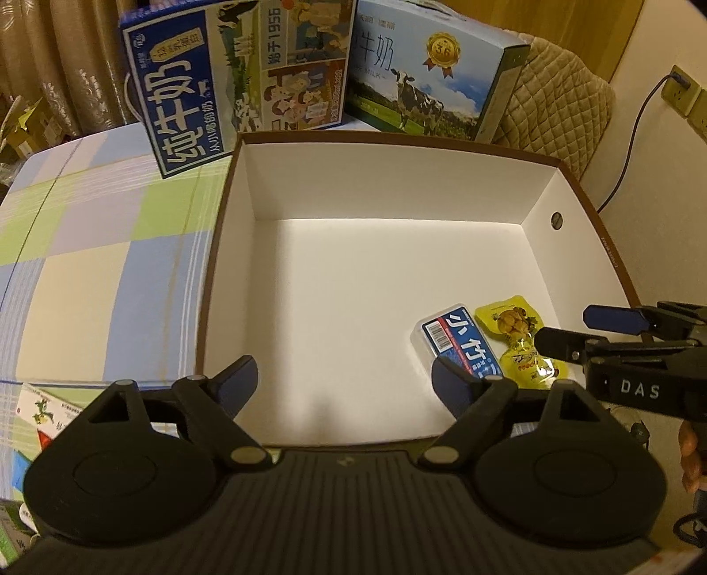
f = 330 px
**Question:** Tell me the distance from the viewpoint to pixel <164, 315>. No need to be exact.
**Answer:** 11 inches

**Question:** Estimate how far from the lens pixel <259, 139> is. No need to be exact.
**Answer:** 10 inches

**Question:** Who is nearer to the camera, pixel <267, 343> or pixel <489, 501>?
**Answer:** pixel <489, 501>

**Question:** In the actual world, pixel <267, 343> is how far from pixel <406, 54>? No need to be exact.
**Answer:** 15 inches

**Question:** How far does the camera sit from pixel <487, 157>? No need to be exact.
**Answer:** 12 inches

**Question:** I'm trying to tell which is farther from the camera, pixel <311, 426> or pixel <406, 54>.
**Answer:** pixel <406, 54>

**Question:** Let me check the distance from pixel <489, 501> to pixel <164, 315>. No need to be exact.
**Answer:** 12 inches

